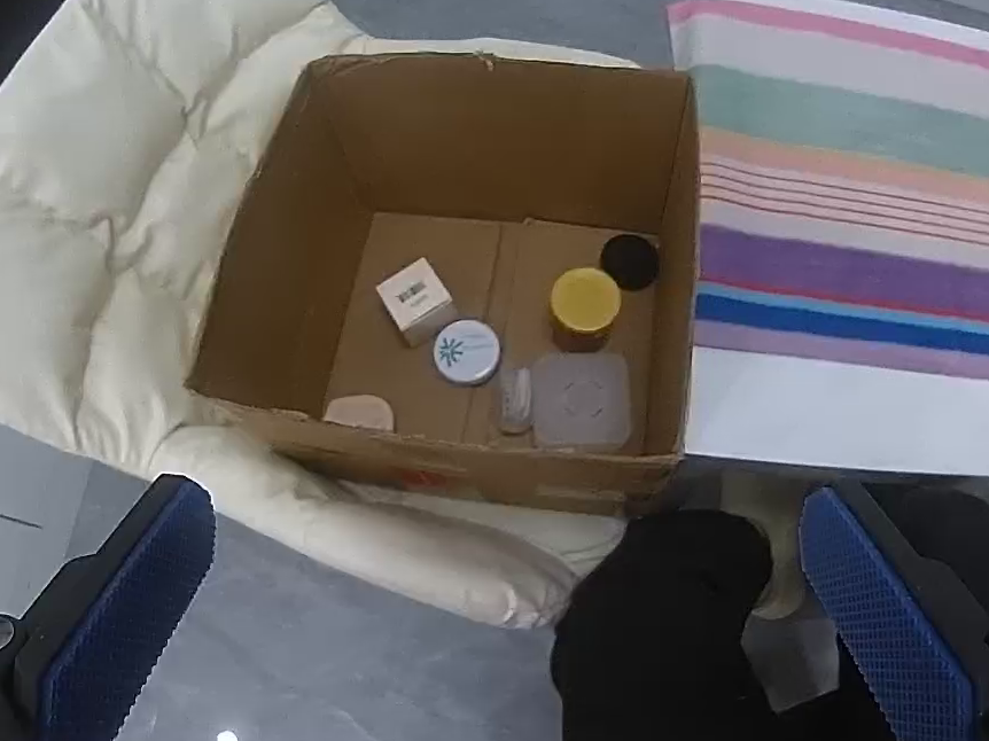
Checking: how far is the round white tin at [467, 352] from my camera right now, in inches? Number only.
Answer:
23.8
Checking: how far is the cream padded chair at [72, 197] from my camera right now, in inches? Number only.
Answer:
19.9
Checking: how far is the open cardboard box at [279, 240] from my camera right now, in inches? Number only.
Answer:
20.3
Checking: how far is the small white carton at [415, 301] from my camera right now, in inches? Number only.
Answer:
23.6
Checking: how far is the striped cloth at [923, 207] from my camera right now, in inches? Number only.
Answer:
23.6
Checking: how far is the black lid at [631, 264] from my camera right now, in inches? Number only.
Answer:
25.4
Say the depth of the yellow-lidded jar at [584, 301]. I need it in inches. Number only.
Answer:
22.3
